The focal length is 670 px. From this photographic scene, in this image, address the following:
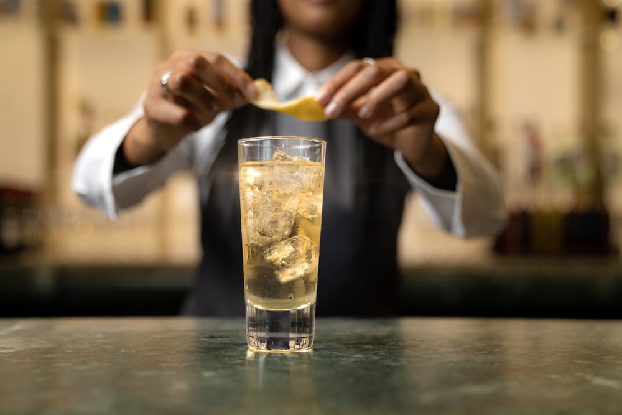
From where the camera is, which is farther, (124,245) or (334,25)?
(124,245)

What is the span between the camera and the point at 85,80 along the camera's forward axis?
3.48 m

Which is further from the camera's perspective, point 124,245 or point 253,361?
point 124,245

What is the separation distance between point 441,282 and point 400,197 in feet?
1.91

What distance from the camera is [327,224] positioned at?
1.57m

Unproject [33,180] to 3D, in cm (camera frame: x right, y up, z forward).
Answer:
(-141, 14, 338)

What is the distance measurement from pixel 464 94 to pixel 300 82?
202 centimetres

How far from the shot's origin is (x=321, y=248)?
5.08 feet

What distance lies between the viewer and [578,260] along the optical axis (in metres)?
2.49

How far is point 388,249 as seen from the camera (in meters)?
1.60

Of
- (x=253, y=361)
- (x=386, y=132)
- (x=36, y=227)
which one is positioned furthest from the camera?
(x=36, y=227)

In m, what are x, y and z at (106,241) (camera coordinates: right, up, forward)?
(-1.04, -0.17, 3.38)

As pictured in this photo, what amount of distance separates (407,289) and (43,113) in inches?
87.5

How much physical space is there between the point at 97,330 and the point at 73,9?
117 inches

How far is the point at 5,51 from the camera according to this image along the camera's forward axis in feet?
11.1

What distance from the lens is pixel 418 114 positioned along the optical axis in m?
1.07

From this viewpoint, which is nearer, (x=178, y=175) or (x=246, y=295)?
(x=246, y=295)

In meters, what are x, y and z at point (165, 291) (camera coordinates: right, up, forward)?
(-0.48, -0.28, 2.19)

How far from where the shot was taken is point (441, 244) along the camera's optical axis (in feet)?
11.2

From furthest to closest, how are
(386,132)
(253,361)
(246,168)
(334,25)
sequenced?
(334,25)
(386,132)
(246,168)
(253,361)

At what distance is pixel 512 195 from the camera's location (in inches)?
125

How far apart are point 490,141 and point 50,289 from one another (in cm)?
206

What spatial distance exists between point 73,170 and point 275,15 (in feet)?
6.84
